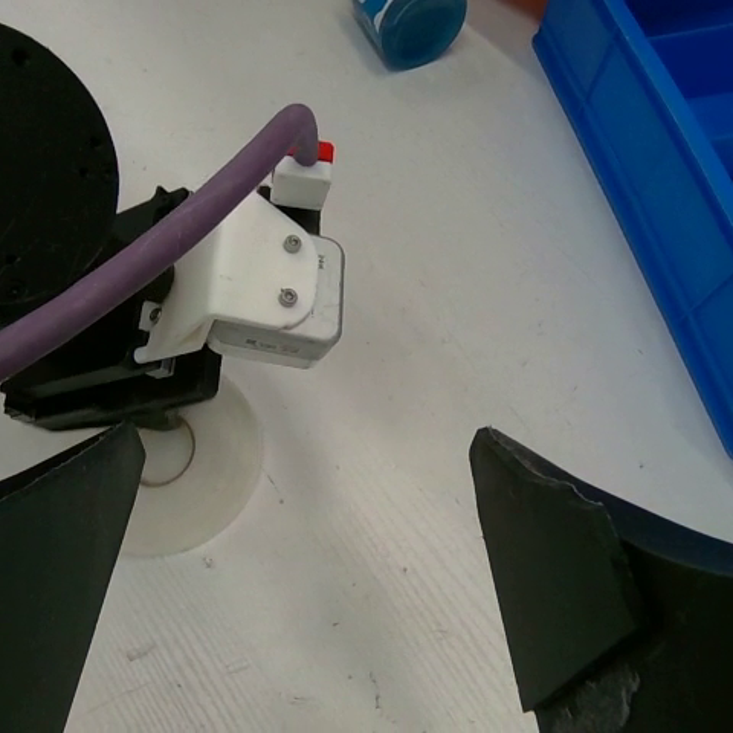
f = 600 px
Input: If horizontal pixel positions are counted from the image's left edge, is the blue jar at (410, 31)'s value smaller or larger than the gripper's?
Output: larger
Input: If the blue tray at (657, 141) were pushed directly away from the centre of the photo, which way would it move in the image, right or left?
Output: right
